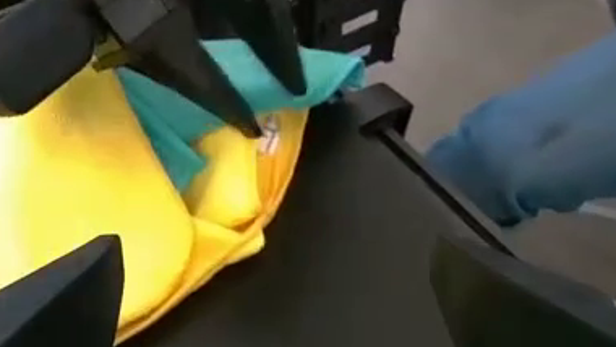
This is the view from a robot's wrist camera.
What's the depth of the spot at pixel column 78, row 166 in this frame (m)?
0.236m.

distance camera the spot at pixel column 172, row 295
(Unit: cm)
22.9cm.

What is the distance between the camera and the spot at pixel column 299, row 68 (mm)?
250mm.

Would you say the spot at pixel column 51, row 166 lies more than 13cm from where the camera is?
Yes.

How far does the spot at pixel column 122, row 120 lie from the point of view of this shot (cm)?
24.9cm.

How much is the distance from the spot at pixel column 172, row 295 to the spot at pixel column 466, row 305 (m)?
0.161m.

